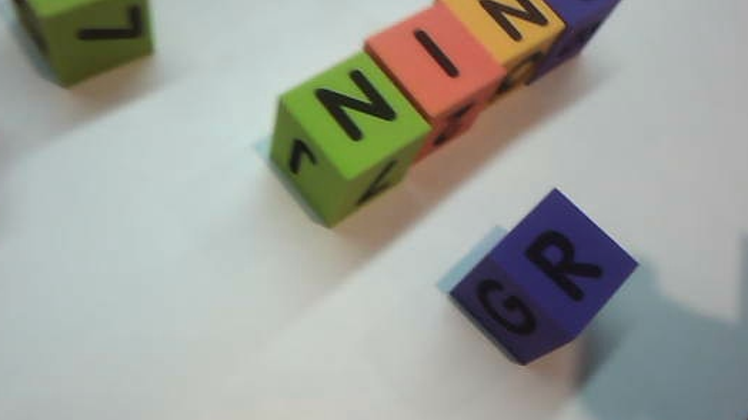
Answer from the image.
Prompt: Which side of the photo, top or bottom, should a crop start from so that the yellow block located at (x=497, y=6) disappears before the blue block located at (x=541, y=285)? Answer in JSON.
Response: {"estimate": "top"}

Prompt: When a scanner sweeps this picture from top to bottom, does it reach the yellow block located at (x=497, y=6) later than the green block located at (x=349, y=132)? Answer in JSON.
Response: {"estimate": "no"}

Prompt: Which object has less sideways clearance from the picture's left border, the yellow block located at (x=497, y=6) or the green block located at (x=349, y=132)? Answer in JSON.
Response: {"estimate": "the green block"}

